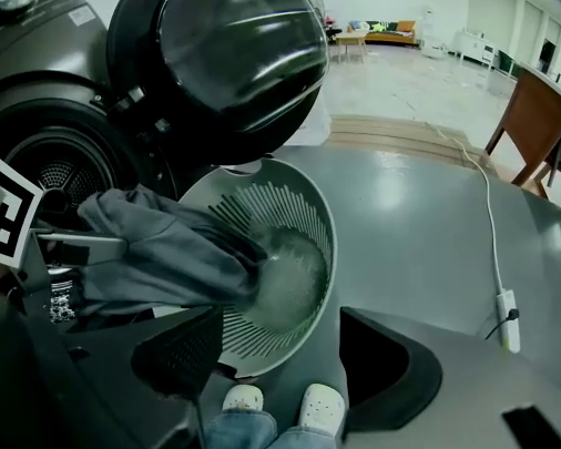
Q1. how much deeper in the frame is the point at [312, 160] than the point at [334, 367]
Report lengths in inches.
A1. 14.1 inches

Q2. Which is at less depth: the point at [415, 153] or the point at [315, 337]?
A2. the point at [315, 337]

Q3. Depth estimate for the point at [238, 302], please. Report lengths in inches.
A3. 16.6 inches

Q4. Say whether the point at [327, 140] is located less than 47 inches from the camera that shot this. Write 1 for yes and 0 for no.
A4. 1

